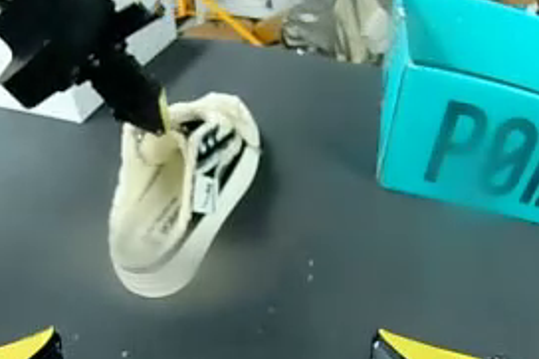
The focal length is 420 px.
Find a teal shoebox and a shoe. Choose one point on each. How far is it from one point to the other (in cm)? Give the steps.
Teal shoebox: at (520, 118), depth ≈ 31.7 cm
Shoe: at (163, 223), depth ≈ 39.0 cm
Difference in the image plane ≈ 35.0 cm
Depth difference = 39.0 − 31.7 = 7.3 cm
Total distance = √(difference in the image plane² + depth difference²) = √(35.0² + 7.3²) = 35.8 cm
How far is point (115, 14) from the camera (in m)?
0.289
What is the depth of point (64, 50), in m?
0.250
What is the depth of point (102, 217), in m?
0.441
